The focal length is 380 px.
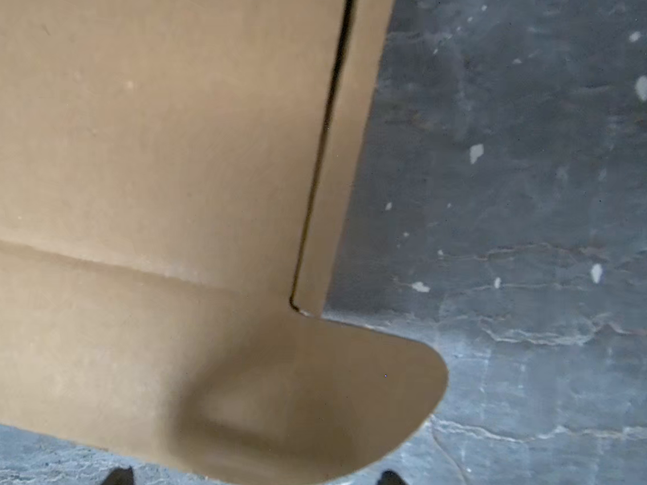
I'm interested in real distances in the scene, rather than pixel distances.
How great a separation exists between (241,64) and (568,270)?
0.438 ft

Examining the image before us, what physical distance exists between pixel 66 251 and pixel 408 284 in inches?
4.59

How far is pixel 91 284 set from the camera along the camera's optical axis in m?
0.09

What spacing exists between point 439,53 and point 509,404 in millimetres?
126

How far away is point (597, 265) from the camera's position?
0.15 m

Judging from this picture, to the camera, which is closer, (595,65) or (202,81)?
(202,81)

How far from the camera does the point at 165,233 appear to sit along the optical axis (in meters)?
0.09

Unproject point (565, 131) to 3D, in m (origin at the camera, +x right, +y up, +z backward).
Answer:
(0.078, 0.034, -0.146)

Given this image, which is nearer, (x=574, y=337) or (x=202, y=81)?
(x=202, y=81)

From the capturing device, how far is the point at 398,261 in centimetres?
15.1

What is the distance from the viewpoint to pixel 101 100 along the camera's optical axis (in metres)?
0.08

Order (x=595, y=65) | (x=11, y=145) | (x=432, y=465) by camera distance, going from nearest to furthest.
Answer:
(x=11, y=145), (x=595, y=65), (x=432, y=465)

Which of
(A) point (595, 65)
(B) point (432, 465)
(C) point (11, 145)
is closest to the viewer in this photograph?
(C) point (11, 145)

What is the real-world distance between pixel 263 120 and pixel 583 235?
0.12 meters

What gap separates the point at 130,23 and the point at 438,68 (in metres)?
0.10

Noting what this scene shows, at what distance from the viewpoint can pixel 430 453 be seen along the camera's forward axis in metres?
0.17

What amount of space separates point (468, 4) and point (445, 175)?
50 millimetres

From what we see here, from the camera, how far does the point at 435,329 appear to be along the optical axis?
0.16 m

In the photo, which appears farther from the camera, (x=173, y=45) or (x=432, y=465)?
(x=432, y=465)

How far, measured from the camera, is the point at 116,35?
83 millimetres

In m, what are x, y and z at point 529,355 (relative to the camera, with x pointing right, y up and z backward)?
(0.077, -0.041, -0.160)

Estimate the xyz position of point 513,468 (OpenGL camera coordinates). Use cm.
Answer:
(7.6, -8.7, -16.8)

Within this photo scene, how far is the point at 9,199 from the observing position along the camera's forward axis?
0.277ft
